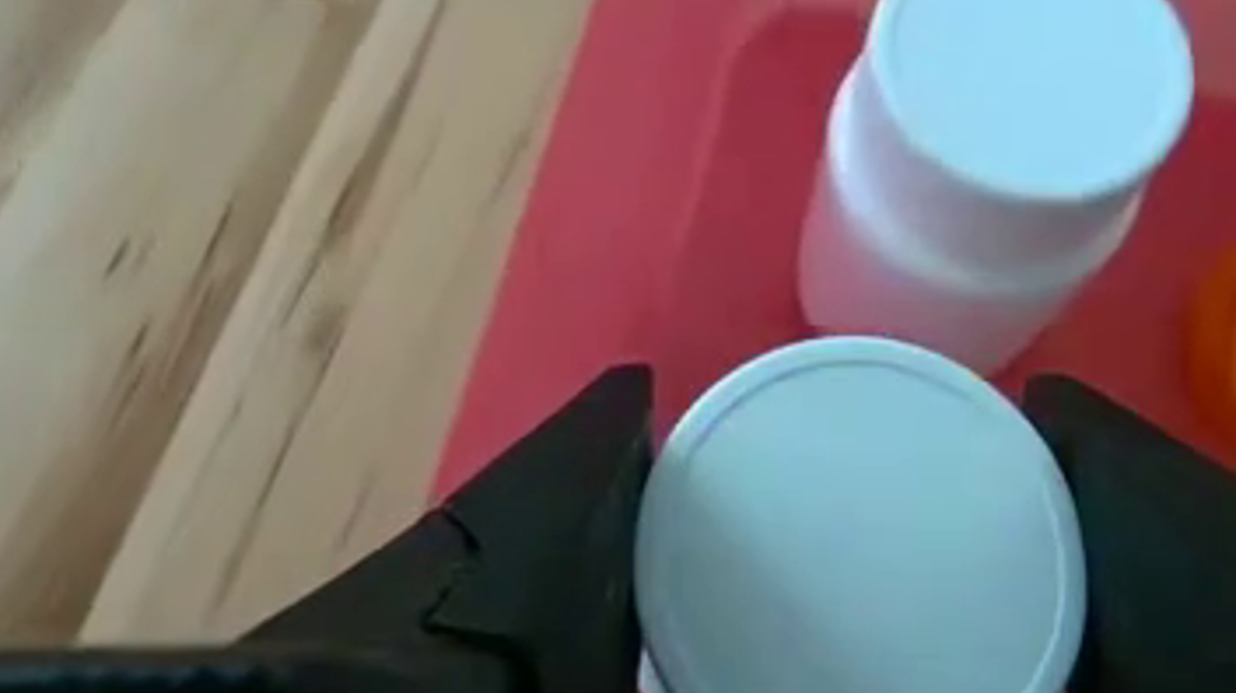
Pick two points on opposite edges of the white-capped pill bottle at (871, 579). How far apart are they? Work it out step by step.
Physical size ≈ 3.4 cm
Endpoints: (635, 579), (1083, 579)
Size in pixels = 1083 - 635 = 448 px
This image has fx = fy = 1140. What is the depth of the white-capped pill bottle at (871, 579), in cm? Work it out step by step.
Distance from the camera = focal length × physical size / size in pixels = 1140 × 3.4 / 448 = 8.7 cm
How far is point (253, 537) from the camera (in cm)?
17.1
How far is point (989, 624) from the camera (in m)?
0.085
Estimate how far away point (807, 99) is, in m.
0.205
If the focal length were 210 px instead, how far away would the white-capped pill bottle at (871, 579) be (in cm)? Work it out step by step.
Distance from the camera = focal length × physical size / size in pixels = 210 × 3.4 / 448 = 1.6 cm
